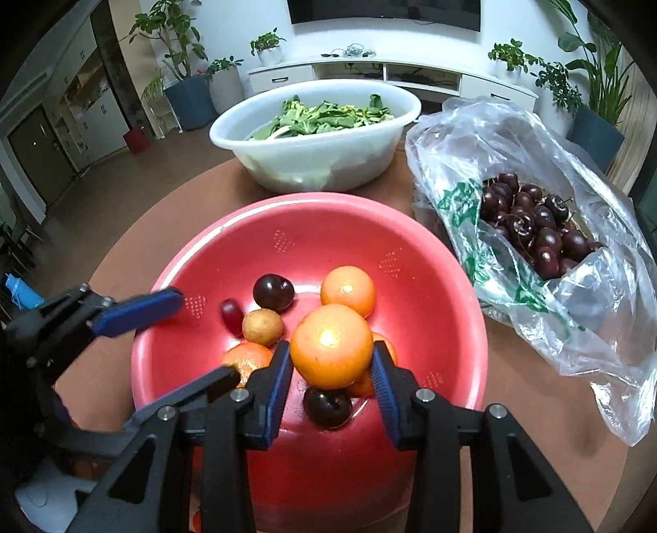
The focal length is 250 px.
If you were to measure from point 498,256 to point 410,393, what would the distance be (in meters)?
0.109

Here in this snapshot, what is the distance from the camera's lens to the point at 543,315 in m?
0.110

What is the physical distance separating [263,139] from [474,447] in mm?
347

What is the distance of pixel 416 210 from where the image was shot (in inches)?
7.94

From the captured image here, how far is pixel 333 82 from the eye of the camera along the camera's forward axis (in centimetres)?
28.0

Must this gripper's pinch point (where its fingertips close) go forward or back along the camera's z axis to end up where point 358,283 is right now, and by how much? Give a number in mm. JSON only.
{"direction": "forward", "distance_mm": 23}

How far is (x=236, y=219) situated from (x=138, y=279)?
0.169 meters

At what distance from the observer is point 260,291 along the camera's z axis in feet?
0.544

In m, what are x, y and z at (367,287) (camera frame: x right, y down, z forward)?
(0.023, 0.002, 0.153)

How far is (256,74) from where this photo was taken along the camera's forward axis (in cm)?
131.8

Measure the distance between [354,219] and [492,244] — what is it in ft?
0.304

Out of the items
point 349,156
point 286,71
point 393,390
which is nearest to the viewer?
point 393,390

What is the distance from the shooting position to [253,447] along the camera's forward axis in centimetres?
6.4

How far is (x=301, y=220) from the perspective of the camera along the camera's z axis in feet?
0.558

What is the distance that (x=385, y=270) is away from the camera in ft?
0.532

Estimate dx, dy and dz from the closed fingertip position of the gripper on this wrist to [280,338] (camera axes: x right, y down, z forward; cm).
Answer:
(-3.5, 0.1, 4.1)

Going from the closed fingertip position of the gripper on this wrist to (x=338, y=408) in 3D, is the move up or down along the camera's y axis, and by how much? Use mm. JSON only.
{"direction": "down", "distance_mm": 30}

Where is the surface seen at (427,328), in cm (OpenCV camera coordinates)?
(5.5, 2.5, 13.2)

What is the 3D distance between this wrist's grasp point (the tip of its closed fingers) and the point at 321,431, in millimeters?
54

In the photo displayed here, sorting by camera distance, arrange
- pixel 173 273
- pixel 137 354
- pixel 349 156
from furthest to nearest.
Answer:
1. pixel 349 156
2. pixel 173 273
3. pixel 137 354

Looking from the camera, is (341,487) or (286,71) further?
(286,71)

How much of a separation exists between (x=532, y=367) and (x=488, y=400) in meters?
0.048

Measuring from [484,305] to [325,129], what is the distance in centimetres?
21.6

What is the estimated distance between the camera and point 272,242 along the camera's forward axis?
6.98 inches

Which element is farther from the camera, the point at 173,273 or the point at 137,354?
the point at 173,273

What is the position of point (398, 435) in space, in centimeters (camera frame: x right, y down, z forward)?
(2.1, 4.7, 6.5)

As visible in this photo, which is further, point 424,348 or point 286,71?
point 286,71
